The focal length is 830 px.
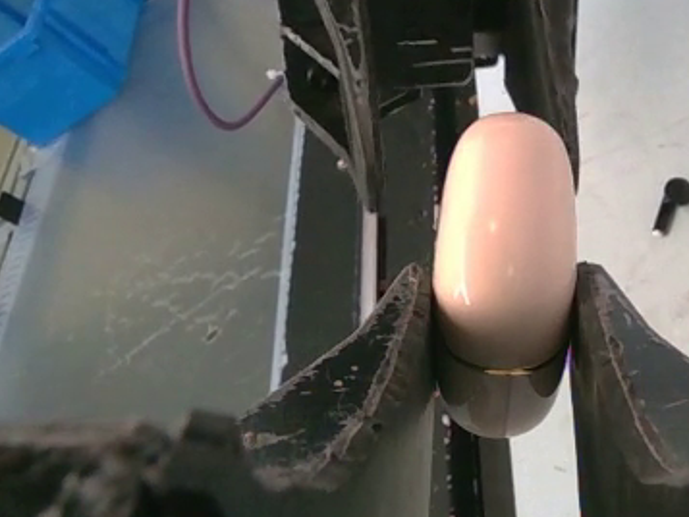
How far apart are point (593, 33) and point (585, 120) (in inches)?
2.71

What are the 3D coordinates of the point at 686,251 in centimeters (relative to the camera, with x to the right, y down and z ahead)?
(16.8, -0.2, 38.9)

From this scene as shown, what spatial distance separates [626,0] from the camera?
0.496m

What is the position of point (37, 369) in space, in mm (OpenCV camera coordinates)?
(-242, 88, 743)

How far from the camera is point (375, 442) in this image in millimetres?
79

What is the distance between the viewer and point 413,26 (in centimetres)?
25.7

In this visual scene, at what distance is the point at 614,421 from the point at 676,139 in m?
0.380

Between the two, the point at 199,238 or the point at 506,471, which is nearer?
the point at 506,471

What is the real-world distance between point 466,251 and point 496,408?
2.5 centimetres

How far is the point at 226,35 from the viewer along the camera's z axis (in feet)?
2.726

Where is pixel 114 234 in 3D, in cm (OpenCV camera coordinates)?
(-19.3, -2.3, 77.2)

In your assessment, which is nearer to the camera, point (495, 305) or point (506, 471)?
point (495, 305)

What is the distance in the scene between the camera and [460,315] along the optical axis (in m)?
0.123

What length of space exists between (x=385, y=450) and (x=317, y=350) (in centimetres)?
45.1

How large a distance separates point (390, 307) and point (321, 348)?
0.406 m

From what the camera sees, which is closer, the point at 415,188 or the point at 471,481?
the point at 471,481

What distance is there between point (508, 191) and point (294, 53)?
0.147m

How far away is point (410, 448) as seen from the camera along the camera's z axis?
0.092m

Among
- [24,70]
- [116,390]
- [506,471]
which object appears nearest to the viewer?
[506,471]

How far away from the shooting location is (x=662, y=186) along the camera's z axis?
416mm

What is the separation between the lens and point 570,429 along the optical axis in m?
0.392

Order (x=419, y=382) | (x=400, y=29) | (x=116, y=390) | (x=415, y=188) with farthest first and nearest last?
(x=116, y=390) > (x=415, y=188) > (x=400, y=29) > (x=419, y=382)

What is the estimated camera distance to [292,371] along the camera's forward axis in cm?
53.3
